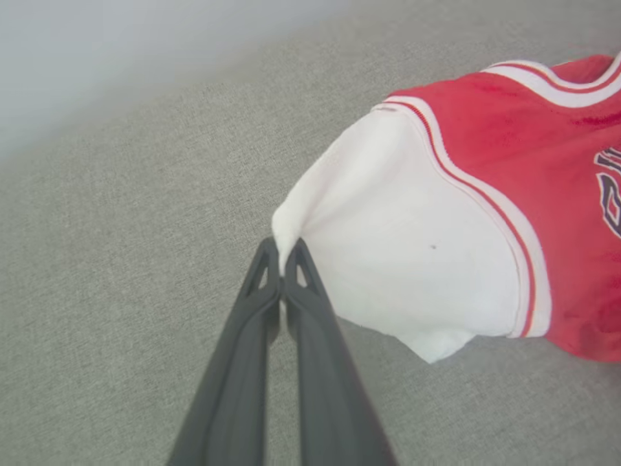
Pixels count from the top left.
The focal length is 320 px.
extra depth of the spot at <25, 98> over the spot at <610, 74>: 14 cm
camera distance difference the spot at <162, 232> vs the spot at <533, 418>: 5 cm
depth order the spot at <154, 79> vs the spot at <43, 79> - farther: the spot at <154, 79>
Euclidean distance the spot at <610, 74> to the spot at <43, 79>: 53 cm
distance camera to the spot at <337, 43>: 27 cm
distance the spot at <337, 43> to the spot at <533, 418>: 30 cm
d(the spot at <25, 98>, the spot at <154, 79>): 15 cm
